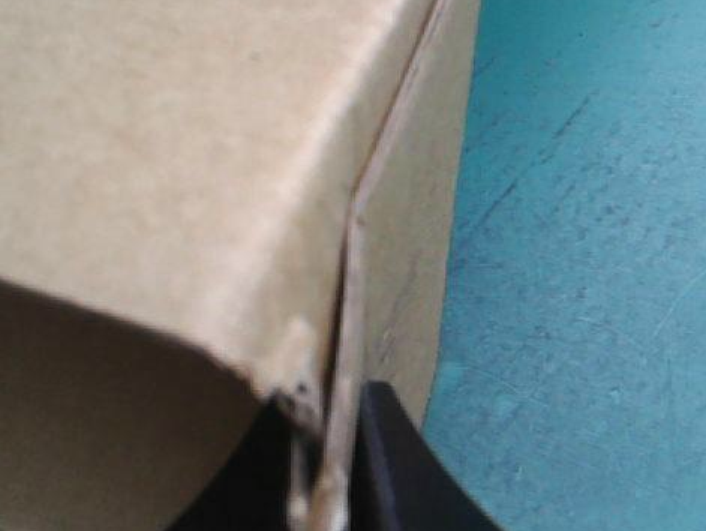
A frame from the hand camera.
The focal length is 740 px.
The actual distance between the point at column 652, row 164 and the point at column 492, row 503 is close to 15 cm.
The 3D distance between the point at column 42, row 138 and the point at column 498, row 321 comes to 20 cm.
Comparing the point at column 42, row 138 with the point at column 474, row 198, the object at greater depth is the point at column 474, row 198.
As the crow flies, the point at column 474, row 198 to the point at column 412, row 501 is 23 cm.
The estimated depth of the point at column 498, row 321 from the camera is 27 cm.
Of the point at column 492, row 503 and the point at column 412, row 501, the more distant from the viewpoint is the point at column 492, row 503.
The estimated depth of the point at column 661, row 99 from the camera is 32 cm.
